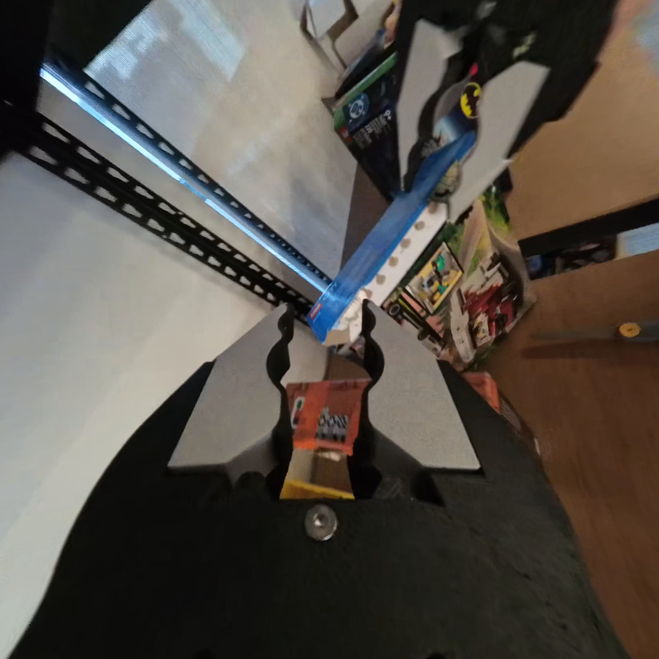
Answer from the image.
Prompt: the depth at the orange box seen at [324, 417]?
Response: 0.241 meters

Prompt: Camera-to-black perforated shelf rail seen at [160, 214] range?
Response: 0.387 meters

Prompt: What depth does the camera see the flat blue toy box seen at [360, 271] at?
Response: 0.262 meters

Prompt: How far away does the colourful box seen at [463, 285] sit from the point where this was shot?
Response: 0.300 meters

